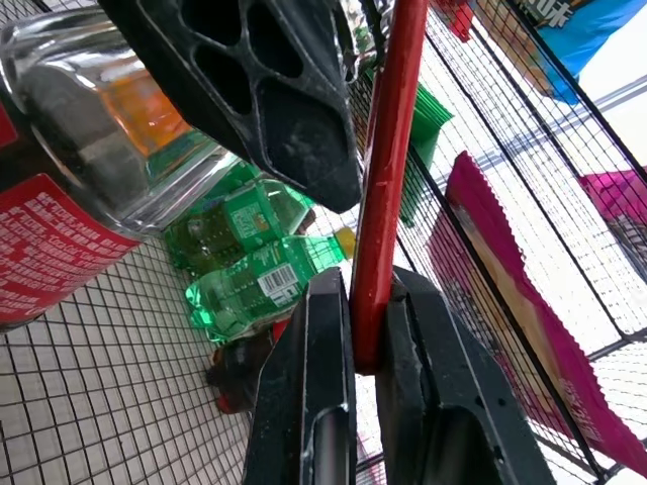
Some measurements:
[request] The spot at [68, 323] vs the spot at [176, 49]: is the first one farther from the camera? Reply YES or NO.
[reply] YES
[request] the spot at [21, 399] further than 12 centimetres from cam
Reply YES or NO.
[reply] YES
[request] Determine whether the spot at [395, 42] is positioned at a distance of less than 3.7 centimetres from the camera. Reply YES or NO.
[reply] NO
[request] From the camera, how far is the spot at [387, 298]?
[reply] 8.0 centimetres
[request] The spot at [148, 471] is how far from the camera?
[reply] 21.7 centimetres
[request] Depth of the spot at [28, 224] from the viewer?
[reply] 9.1 centimetres
